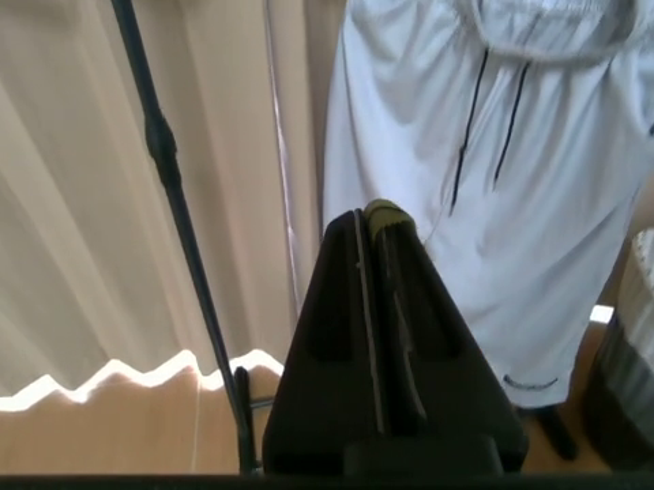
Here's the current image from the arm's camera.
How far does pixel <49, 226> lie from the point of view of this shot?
80.5 cm
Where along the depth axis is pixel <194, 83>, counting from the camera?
69.2 cm
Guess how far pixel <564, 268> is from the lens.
65.1 cm
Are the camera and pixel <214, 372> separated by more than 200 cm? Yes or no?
no
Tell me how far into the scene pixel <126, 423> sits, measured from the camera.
111.3 cm
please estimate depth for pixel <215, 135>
75.5 cm
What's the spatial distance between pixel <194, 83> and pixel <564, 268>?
63.4 cm
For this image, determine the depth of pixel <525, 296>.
71.8 cm
